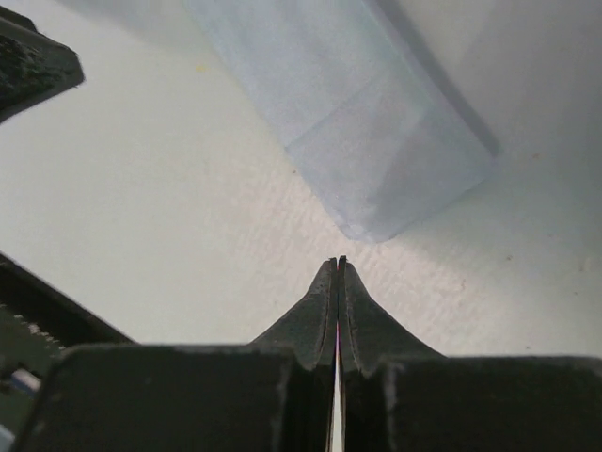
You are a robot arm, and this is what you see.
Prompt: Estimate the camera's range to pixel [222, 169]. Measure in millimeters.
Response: 189

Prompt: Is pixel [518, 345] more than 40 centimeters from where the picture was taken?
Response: no

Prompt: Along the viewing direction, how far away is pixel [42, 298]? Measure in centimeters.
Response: 27.2

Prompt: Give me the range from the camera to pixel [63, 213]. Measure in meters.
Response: 0.238

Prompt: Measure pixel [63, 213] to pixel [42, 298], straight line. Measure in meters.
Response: 0.070

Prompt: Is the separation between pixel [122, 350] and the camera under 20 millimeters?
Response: no

